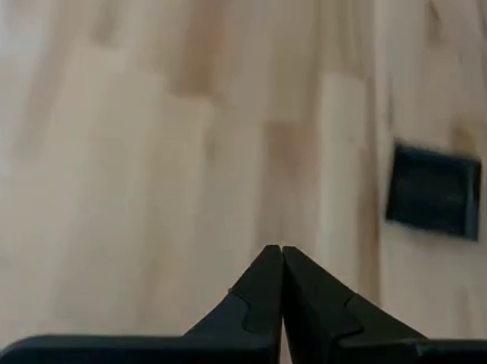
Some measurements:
Q1. Can I get the width of the square black mini plate at (435,185)? No need to be exact.
A1. About 60 millimeters.

